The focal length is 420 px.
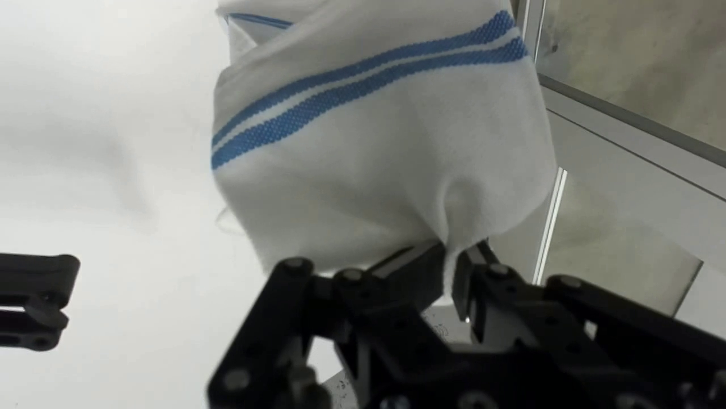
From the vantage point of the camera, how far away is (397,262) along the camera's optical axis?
0.444 ft

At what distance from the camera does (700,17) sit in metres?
1.534

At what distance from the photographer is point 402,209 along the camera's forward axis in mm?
159

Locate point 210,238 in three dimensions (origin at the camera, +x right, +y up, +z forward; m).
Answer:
(-0.235, -0.050, 0.634)

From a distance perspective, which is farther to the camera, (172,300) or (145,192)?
(172,300)

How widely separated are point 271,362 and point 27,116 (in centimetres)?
55.9

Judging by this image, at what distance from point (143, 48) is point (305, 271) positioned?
0.471 m

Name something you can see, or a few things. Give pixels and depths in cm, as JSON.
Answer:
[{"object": "table", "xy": [159, 318], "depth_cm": 68.5}, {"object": "cloth", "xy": [385, 147], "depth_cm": 16.4}]

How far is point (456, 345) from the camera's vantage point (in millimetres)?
94

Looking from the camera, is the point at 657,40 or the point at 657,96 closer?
the point at 657,40

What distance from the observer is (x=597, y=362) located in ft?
0.280

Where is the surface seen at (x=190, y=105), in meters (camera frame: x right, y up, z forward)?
(-0.220, 0.128, 0.526)

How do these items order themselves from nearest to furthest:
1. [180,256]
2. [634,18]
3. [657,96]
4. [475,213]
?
[475,213] < [180,256] < [634,18] < [657,96]

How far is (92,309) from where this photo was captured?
64.0 cm

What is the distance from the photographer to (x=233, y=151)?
168 millimetres

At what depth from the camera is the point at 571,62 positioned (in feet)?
4.788

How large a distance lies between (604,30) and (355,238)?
1655mm

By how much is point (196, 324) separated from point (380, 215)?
65.7 cm
